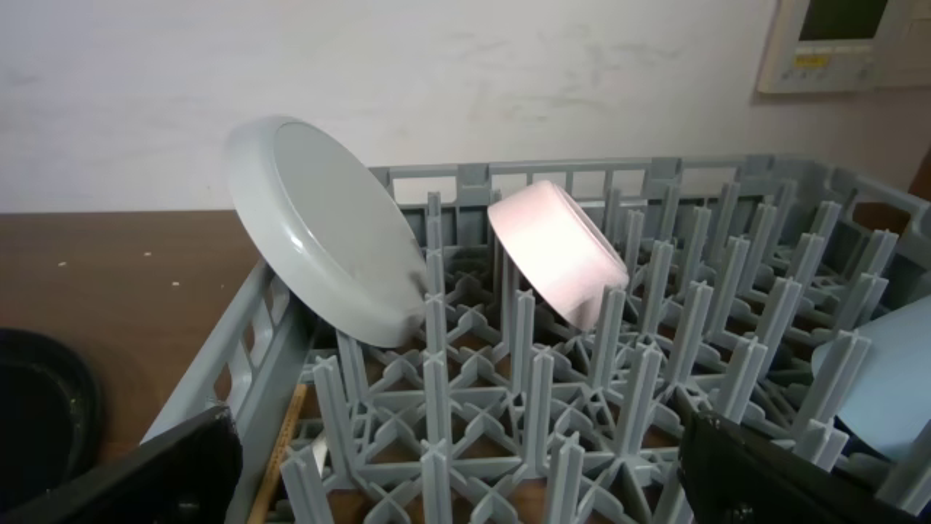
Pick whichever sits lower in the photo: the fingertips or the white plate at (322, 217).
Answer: the fingertips
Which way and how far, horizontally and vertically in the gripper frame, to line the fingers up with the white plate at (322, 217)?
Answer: 8.3 cm to the left, 2.1 cm down
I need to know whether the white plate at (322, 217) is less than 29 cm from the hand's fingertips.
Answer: yes
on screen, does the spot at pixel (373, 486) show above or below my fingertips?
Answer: below
